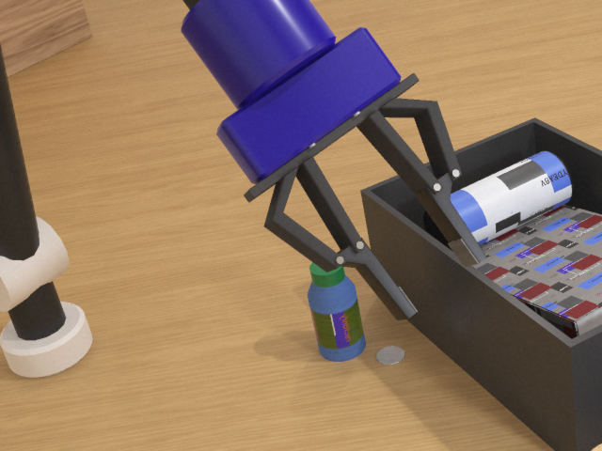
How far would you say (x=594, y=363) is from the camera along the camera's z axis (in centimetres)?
75.1

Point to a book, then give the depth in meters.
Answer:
[552,267], 0.873 meters

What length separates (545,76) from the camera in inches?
54.64

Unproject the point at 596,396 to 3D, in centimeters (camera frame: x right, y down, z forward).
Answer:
(21.6, 12.6, 76.7)

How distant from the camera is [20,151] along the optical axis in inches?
35.84

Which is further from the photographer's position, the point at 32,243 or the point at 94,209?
the point at 94,209

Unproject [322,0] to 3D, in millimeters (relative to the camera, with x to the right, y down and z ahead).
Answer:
(36, -387, 1803)

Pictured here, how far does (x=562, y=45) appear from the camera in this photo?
1462mm

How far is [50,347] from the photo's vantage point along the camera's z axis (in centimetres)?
100.1

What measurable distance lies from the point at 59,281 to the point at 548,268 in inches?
21.97

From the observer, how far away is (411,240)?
0.910 m

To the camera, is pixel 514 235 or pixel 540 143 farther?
pixel 540 143

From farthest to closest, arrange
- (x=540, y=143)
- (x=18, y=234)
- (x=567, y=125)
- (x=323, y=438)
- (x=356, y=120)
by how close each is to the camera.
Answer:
(x=567, y=125), (x=540, y=143), (x=18, y=234), (x=323, y=438), (x=356, y=120)

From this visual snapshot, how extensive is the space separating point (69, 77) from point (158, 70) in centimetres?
15.9

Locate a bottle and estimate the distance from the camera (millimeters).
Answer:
[336, 315], 929 millimeters

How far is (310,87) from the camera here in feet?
2.015

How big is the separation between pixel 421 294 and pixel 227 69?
0.395 meters

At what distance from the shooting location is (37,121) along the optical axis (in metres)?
1.571

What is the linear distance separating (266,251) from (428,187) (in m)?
0.531
